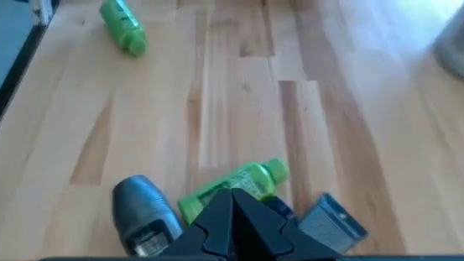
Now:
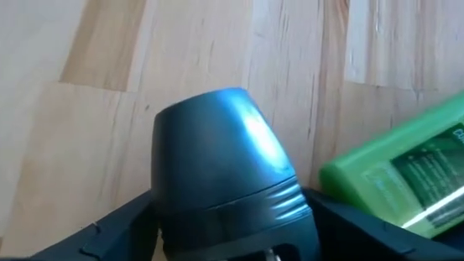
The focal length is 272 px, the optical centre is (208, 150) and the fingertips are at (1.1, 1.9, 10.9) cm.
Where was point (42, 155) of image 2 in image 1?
[59, 216]
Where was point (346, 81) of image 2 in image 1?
[200, 167]
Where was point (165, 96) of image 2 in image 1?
[115, 181]
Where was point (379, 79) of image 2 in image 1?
[214, 165]
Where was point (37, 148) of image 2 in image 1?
[57, 214]
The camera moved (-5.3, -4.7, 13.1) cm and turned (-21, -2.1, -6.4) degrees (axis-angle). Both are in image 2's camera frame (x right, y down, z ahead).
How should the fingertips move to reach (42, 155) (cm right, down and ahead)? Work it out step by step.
In image 1: (59, 216)
Lens distortion: small
Corrected for the turn = (59, 216) rotated by (21, 2.1, 6.4) degrees = (72, 99)
Disparity in y = 99 - 155 = -56 px
Pixels from centre = 99 - 150 = -51 px
Depth = (focal length × move down - pixels from centre × move ahead) / disparity = (272 × (-4.7) - (-51) × 13.1) / (-56) = (-1278.4 - (-668.1)) / (-56) = -610.3 / (-56) = 10.9 cm
Right of the camera = (x - centre x) × depth / focal length = (42 - 208) × 10.9 / 272 = -6.7 cm
Down from the camera = (y - centre y) × depth / focal length = (155 - 150) × 10.9 / 272 = 0.2 cm
From the fingertips = (right, down, depth) - fingertips = (-6.7, 0.2, 10.9) - (1.1, 1.9, 10.9) = (-7.8, -1.7, 0.0) cm
Would closing now pinch that exact spot? no
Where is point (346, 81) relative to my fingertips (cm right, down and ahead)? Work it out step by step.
In image 1: (200, 167)
Lens distortion: small
Corrected for the turn = (200, 167) rotated by (21, 2.1, 6.4) degrees = (214, 64)
Disparity in x = 214 - 346 = -132 px
Pixels from centre = 214 - 208 = 6 px
Depth = (focal length × move right - pixels from centre × move ahead) / disparity = (272 × (-5.3) - 6 × 13.1) / (-132) = (-1441.6 - 78.6) / (-132) = -1520.2 / (-132) = 11.5 cm
Right of the camera = (x - centre x) × depth / focal length = (346 - 208) × 11.5 / 272 = 5.8 cm
Down from the camera = (y - centre y) × depth / focal length = (81 - 150) × 11.5 / 272 = -2.9 cm
From the fingertips = (right, down, depth) - fingertips = (5.8, -2.9, 11.5) - (1.1, 1.9, 10.9) = (4.7, -4.8, 0.6) cm
Would closing now pinch that exact spot? no
